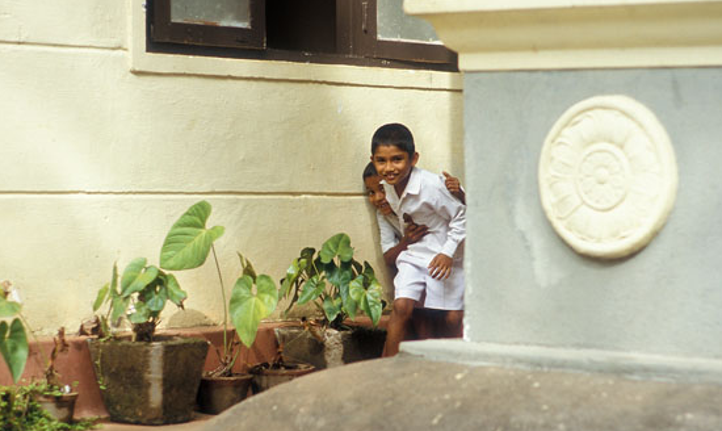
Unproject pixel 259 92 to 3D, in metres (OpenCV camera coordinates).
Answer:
(-0.56, -0.67, 14.12)

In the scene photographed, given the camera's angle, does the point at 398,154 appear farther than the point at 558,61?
Yes

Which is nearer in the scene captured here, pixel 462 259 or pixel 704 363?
pixel 704 363

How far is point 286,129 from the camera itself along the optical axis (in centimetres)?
1433

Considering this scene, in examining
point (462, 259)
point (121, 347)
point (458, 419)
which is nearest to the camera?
point (458, 419)

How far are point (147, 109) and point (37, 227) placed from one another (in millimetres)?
1046

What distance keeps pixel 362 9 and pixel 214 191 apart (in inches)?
75.8

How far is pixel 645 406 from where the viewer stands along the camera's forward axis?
8.91 m

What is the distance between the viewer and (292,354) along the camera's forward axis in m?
13.9

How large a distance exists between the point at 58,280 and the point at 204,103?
1485 millimetres

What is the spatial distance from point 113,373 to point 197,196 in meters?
1.69

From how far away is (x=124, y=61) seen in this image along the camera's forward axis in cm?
1318

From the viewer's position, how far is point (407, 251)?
14.6m

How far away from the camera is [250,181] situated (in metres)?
14.1

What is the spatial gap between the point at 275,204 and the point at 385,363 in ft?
11.9

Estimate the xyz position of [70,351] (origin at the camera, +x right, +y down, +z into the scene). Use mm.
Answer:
(-1409, 658, 12517)

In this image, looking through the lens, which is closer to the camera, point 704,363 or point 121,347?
point 704,363

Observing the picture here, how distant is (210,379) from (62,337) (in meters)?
0.96

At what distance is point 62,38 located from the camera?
1282 cm

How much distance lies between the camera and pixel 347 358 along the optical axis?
14.0m

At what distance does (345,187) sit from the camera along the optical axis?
48.5 feet

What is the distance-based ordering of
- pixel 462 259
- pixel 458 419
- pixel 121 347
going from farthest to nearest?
pixel 462 259 > pixel 121 347 > pixel 458 419

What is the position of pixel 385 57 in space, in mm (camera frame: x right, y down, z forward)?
(143, -932, 15210)
